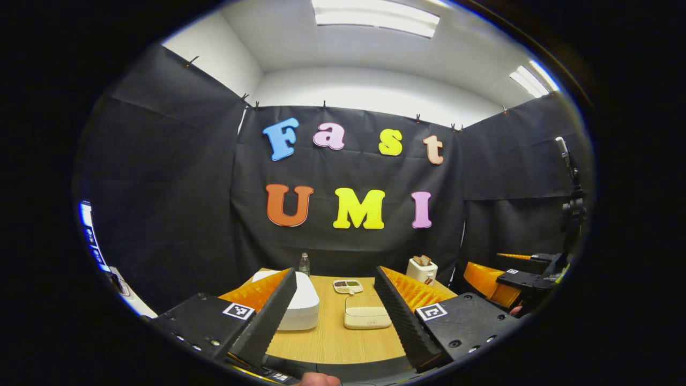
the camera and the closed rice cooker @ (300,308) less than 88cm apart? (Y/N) Y
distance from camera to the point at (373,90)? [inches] Around 50.6in.
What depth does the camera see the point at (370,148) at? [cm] I'd estimate 112.7cm.
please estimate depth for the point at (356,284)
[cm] Depth: 80.2cm.
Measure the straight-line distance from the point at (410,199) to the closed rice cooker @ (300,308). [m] The distance is about 0.981m.
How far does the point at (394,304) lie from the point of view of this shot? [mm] Estimated at 90mm.
